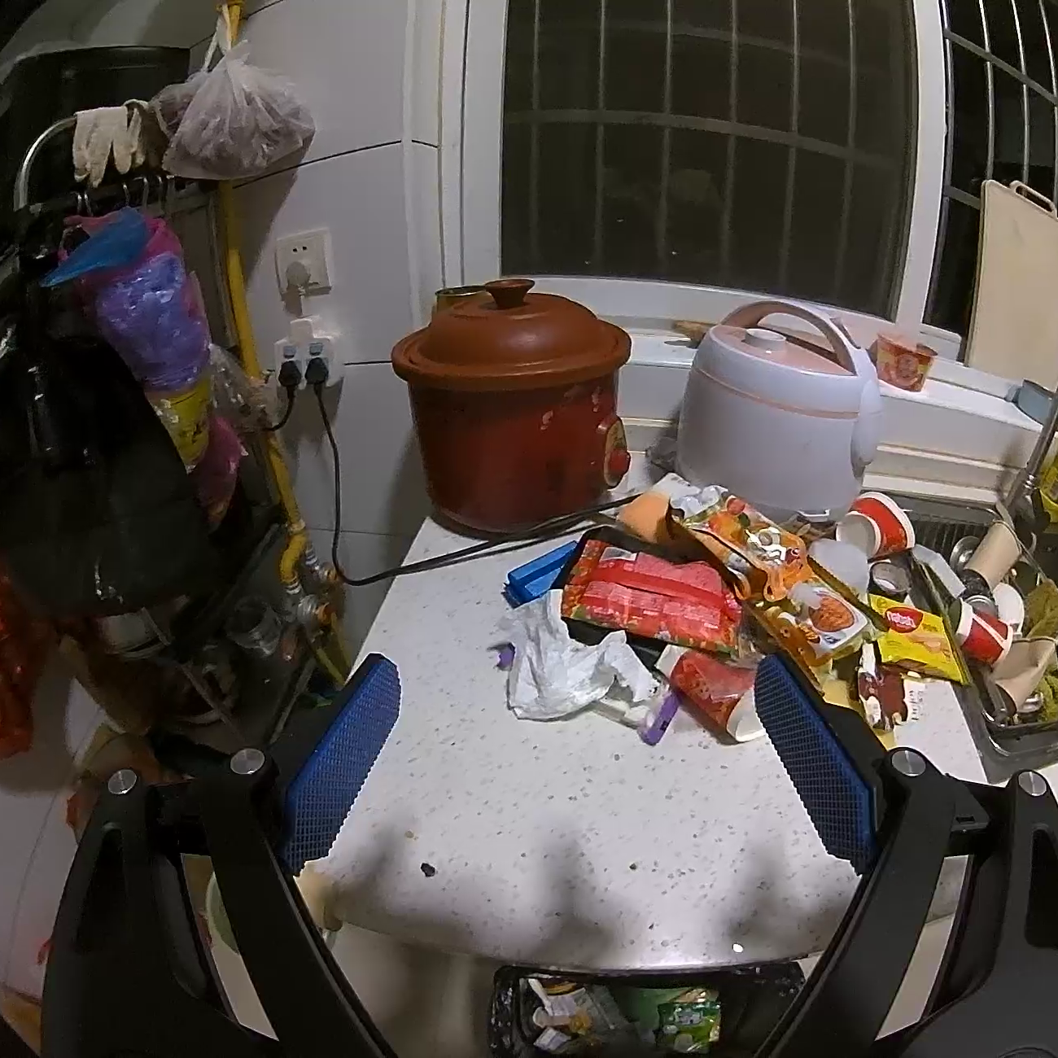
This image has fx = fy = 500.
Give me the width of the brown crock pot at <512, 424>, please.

198 millimeters or so.

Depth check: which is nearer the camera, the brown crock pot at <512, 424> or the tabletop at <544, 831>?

The tabletop is in front.

